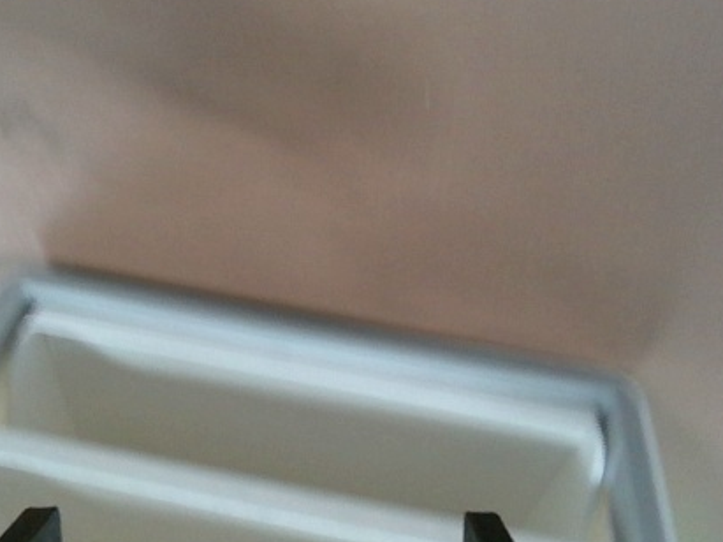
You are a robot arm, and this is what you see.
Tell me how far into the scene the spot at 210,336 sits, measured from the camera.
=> 11.6 in.
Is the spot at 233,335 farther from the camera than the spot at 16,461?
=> Yes.
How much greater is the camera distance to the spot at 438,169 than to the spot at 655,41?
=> 1.6 in.
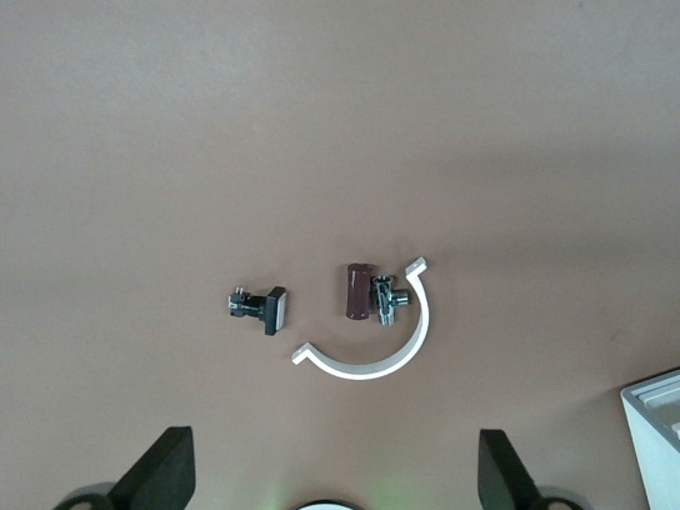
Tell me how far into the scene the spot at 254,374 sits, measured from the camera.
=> 24.2 in.
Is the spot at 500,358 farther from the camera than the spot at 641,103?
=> Yes.
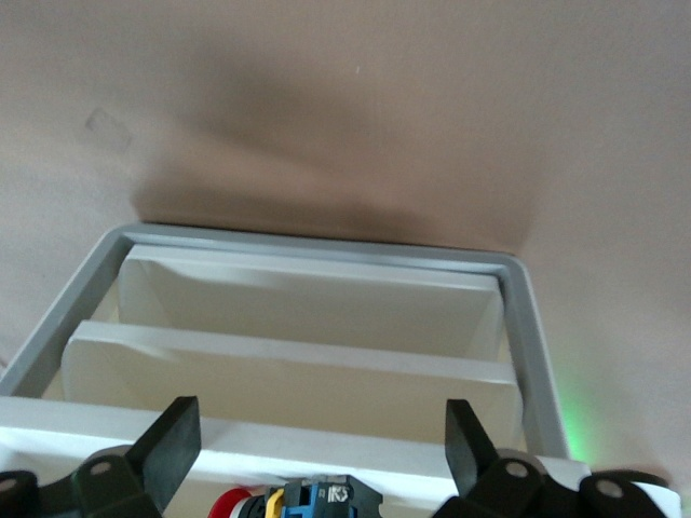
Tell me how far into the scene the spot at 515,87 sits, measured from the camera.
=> 7.7 in.
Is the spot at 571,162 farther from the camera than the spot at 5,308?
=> No.
